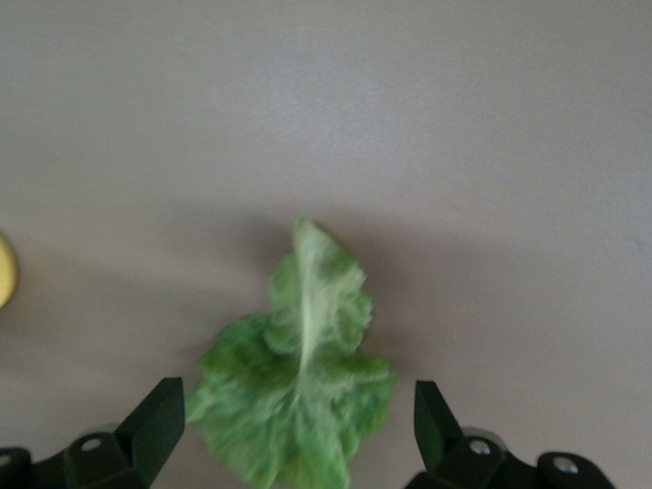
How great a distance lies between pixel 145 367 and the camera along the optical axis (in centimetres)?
24.3

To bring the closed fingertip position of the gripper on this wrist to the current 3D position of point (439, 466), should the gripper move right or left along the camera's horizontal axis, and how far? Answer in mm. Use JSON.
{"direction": "right", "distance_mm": 39}

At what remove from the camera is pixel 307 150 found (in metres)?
0.22

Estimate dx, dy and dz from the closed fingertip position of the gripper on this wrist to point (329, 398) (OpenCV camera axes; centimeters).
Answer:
(1.2, 3.2, 7.2)

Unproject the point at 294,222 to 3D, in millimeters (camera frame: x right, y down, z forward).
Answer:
(-19, -13, 224)

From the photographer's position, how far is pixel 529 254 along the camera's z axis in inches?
8.75

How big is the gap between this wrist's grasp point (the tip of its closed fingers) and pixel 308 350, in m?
0.05

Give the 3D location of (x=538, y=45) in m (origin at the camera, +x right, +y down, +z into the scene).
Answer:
(0.110, -0.105, 0.204)

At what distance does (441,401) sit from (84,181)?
0.22 m

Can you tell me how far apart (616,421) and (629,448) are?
0.79 inches

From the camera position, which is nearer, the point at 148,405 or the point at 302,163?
the point at 148,405

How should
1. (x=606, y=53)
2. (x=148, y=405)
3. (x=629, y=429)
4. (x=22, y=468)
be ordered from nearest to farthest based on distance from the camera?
(x=22, y=468) < (x=148, y=405) < (x=606, y=53) < (x=629, y=429)

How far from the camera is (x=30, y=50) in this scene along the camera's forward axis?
0.21 metres

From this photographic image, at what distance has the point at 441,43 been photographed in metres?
0.20

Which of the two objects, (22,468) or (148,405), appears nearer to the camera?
(22,468)

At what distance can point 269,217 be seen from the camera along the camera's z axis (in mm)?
224

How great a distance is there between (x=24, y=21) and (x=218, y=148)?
122mm

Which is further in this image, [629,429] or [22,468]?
[629,429]

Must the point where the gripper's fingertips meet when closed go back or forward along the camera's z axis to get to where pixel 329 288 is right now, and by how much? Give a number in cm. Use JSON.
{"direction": "forward", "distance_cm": 4.8}

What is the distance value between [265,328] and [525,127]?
0.603 ft

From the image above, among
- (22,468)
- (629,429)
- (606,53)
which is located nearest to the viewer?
(22,468)

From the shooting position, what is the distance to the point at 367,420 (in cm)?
24.0

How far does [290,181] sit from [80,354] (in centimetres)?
16.9

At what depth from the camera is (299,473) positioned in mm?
244

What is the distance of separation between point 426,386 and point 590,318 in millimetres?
148

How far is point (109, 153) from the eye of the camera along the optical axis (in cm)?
22.1

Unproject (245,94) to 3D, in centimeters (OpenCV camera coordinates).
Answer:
(-4.5, -8.3, 21.3)
